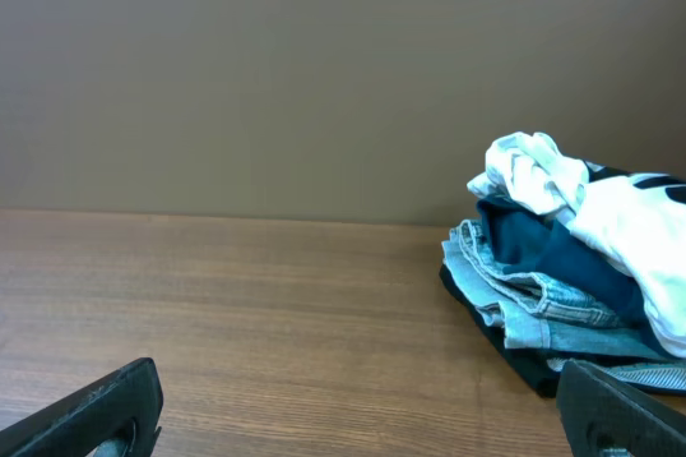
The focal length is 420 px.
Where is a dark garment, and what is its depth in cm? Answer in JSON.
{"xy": [532, 243], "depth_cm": 37.7}
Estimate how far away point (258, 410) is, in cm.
32.0
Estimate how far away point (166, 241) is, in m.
0.58
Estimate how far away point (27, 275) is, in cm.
50.1
